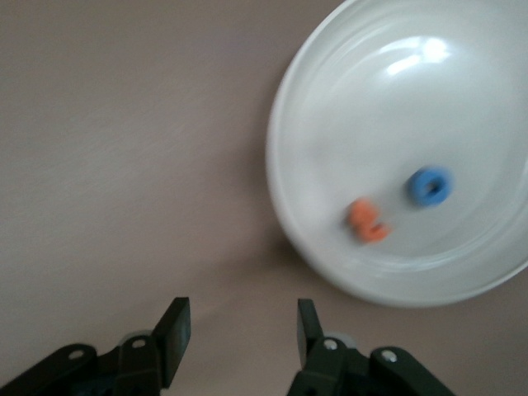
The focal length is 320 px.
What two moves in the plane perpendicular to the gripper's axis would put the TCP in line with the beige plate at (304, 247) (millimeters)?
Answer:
right: 35; up: 26
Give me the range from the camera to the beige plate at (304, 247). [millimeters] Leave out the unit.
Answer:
196
